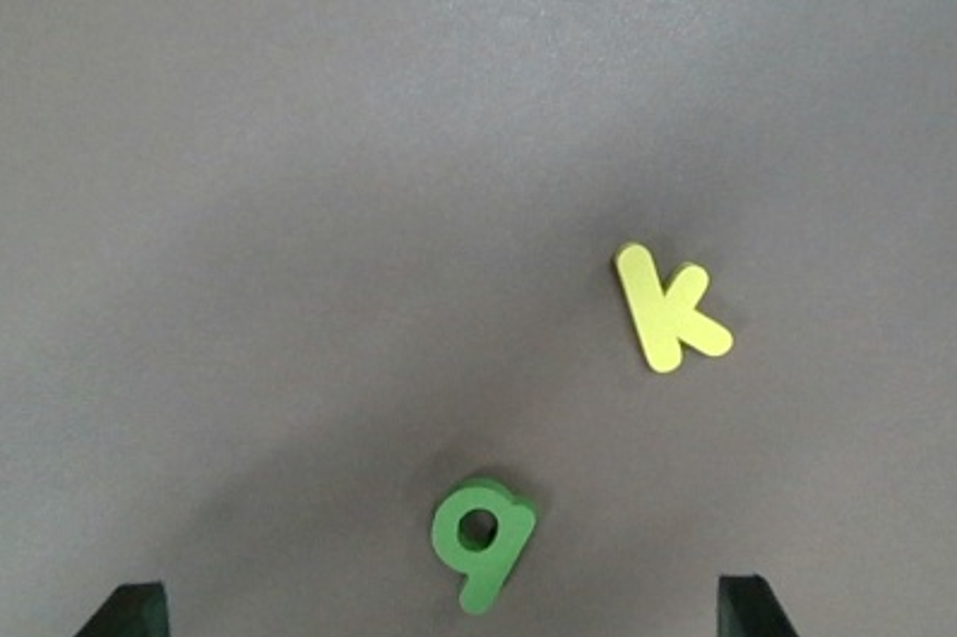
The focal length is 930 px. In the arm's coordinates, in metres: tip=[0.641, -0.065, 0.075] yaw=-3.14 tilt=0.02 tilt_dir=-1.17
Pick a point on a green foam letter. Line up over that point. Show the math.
Green foam letter: pixel (484, 551)
Going straight down, the gripper lands at: (466, 452)
Error right in the picture ≈ 0.005 m
Error up in the picture ≈ -0.024 m
Picture right, in the arm's axes = (cos(yaw), sin(yaw)) = (cos(-3.14), sin(-3.14)) = (-1.000, -0.002)
Picture up, in the arm's axes = (-sin(yaw), cos(yaw)) = (0.002, -1.000)
Move = error right × picture right + error up × picture up = 0.005 × (-1.000, -0.002) + (-0.024) × (0.002, -1.000) = (-0.005, 0.024) m
Target = tip + move = (0.641, -0.065) + (-0.005, 0.024) = (0.636, -0.041) m
Distance to move = √((-0.005)² + 0.024²) = 0.025 m
Lined up to begin with (within 0.02 m)? 0.025 ≥ 0.02, so no
